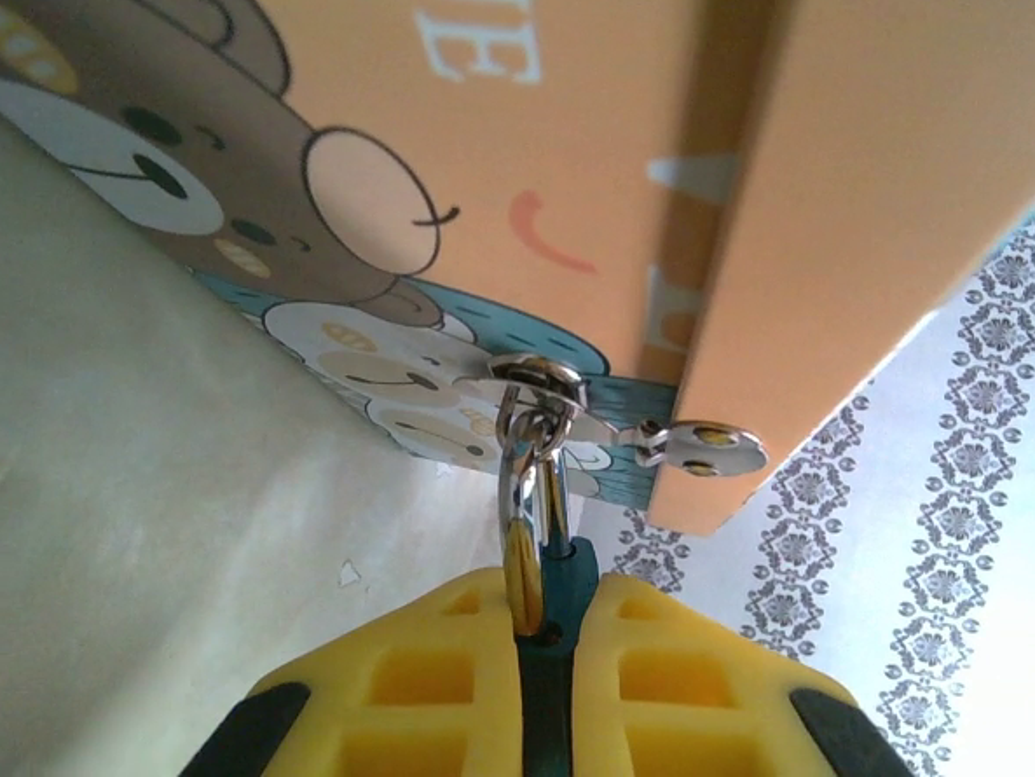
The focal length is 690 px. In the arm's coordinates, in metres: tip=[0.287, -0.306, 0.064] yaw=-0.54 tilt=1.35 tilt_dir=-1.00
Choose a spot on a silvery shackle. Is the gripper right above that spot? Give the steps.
Silvery shackle: at (524, 484)
Spot straight below the gripper: (227, 529)
Offset right in the picture ≈ 0.005 m
Offset up in the picture ≈ 0.026 m
Picture right, in the arm's axes = (cos(yaw), sin(yaw)) = (cos(-0.54), sin(-0.54)) = (0.858, -0.514)
Picture up, in the arm's axes = (-sin(yaw), cos(yaw)) = (0.514, 0.858)
Move = offset right × picture right + offset up × picture up = 0.005 × (0.858, -0.514) + 0.026 × (0.514, 0.858) = (0.018, 0.020) m
Goal = tip + move = (0.287, -0.306) + (0.018, 0.020) = (0.305, -0.286) m
Length of the move = √(0.018² + 0.020²) = 0.027 m
Lined up (within 0.02 m)? 0.027 ≥ 0.02, so no
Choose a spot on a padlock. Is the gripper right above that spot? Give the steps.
Padlock: at (564, 571)
Spot straight below the gripper: (227, 529)
Offset right in the picture ≈ 0.002 m
Offset up in the picture ≈ 0.013 m (measured in the arm's xy plane; from this camera angle, the point appears below the landing spot)
Picture right, in the arm's axes = (cos(yaw), sin(yaw)) = (cos(-0.54), sin(-0.54)) = (0.858, -0.514)
Picture up, in the arm's axes = (-sin(yaw), cos(yaw)) = (0.514, 0.858)
Move = offset right × picture right + offset up × picture up = 0.002 × (0.858, -0.514) + 0.013 × (0.514, 0.858) = (0.008, 0.010) m
Goal = tip + move = (0.287, -0.306) + (0.008, 0.010) = (0.295, -0.296) m
Length of the move = √(0.008² + 0.010²) = 0.013 m
Lined up (within 0.02 m)? 0.013 < 0.02, so yes
